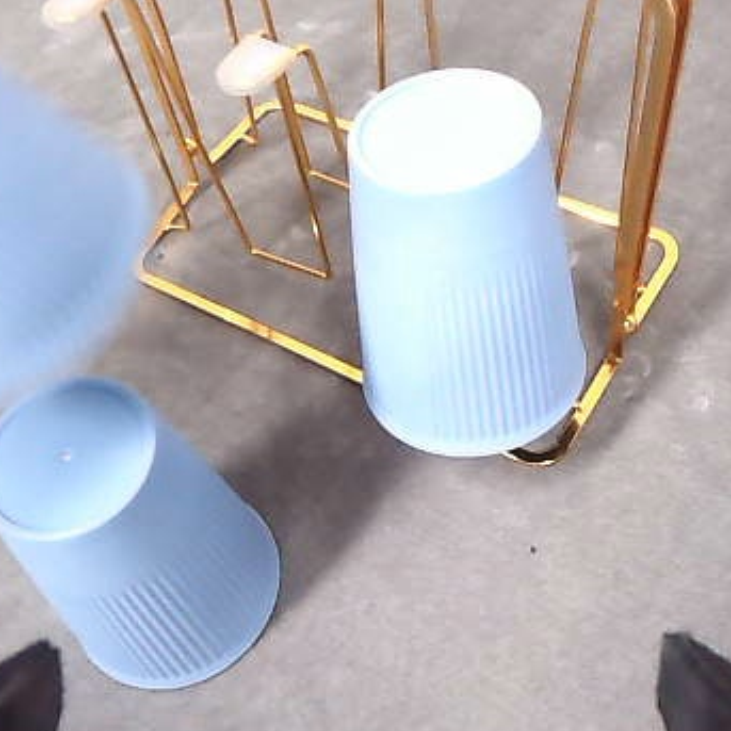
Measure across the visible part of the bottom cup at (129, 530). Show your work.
Actual size ≈ 6.6 cm
Edge pixels: (44, 594), (213, 468)
Apparent size = √((213 - 44)² + (594 - 468)²) = 211 px
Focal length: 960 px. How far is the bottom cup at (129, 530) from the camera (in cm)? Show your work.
Distance from the camera = focal length × actual size / apparent size = 960 × 6.6 / 211 = 30.0 cm
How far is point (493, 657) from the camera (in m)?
0.345
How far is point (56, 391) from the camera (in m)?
0.300
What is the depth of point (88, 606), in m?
0.309
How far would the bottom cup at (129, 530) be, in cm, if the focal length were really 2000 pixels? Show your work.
Distance from the camera = focal length × actual size / apparent size = 2000 × 6.6 / 211 = 62.6 cm
